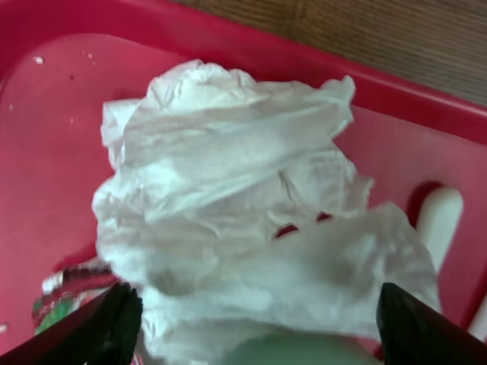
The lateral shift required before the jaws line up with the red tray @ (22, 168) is 0.088 metres left.
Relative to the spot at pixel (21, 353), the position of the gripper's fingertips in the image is higher.
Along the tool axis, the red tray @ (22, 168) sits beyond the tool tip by 0.041 metres.
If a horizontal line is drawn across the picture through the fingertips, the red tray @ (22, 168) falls above it.
